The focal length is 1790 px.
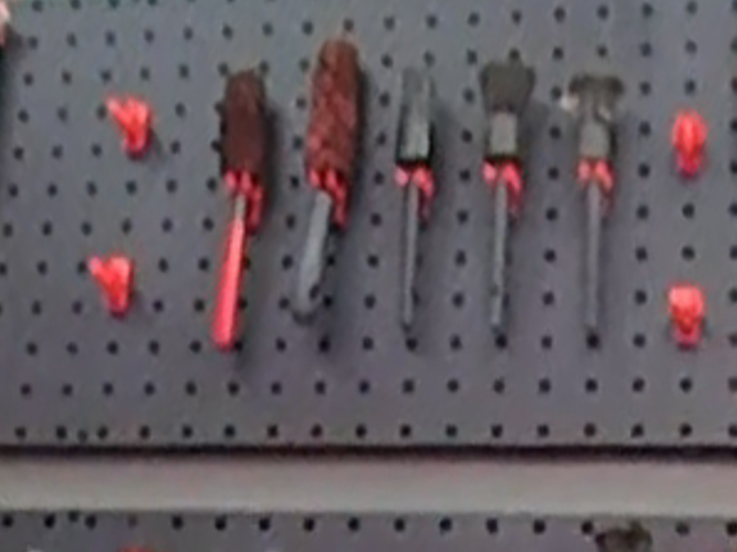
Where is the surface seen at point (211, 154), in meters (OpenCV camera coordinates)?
(-0.133, -0.102, 1.530)

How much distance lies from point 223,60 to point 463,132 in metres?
0.23

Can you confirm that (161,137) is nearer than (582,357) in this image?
No

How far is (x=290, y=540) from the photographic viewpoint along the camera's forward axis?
138.5 centimetres

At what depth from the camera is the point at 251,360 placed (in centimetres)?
145.9

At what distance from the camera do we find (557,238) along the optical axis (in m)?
1.43

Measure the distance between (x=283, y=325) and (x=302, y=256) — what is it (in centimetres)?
6.0

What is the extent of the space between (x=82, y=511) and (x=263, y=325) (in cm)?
20.8

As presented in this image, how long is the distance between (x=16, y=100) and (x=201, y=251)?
0.23 meters

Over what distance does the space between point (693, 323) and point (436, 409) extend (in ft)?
0.70

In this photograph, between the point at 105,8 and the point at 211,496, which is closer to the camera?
the point at 211,496

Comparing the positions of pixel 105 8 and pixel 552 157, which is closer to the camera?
pixel 552 157

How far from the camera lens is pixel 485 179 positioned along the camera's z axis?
1.46 metres

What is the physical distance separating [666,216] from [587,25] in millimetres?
183

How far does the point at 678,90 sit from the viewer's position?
4.795 ft

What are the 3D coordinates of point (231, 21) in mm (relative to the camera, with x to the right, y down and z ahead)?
(-119, -220, 1577)

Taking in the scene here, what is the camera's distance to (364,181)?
148.4 centimetres

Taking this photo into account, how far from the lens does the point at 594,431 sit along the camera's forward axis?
4.547 ft

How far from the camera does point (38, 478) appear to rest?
4.805ft

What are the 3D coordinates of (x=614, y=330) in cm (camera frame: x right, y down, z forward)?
(19.3, 4.3, 140.3)

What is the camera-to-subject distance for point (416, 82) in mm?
1505
